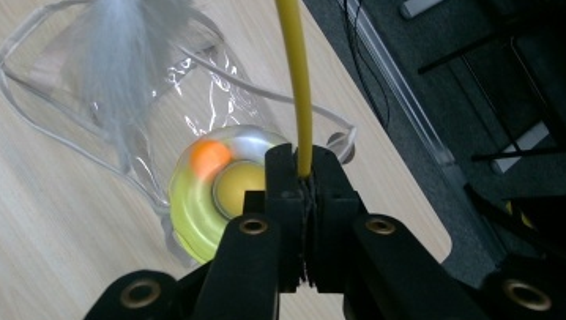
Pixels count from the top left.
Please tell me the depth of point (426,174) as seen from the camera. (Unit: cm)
about 133.6 centimeters
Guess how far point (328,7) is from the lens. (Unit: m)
about 1.276 meters
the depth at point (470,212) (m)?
about 1.384 meters
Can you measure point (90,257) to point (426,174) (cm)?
about 121.5 centimeters
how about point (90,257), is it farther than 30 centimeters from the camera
yes
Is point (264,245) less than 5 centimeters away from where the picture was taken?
no
